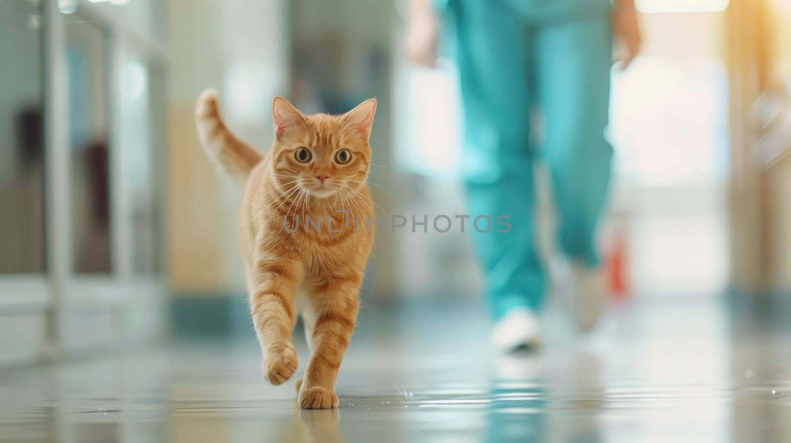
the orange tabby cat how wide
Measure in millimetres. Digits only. 141
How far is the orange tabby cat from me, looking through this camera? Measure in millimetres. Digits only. 1156
